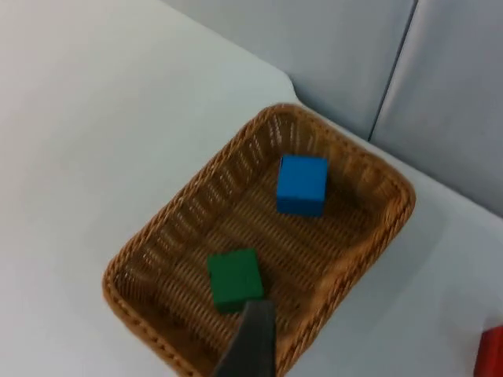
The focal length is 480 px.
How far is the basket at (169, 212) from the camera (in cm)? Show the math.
True size ≈ 19.6 cm
Opposite edges: (188, 183), (332, 312)
Size in pixels = √((332 − 188)² + (312 − 183)²) = 193 px
Distance from the camera = focal length × true size / size in pixels = 480 × 19.6 / 193 = 48.7 cm
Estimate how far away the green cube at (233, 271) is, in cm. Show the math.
True size ≈ 5.9 cm
Opposite edges: (229, 251), (241, 309)
Size in pixels = √((241 − 229)² + (309 − 251)²) = 59 px
Distance from the camera = focal length × true size / size in pixels = 480 × 5.9 / 59 = 48.0 cm
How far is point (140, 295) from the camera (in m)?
0.494
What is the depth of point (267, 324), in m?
0.100
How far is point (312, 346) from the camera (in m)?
0.491
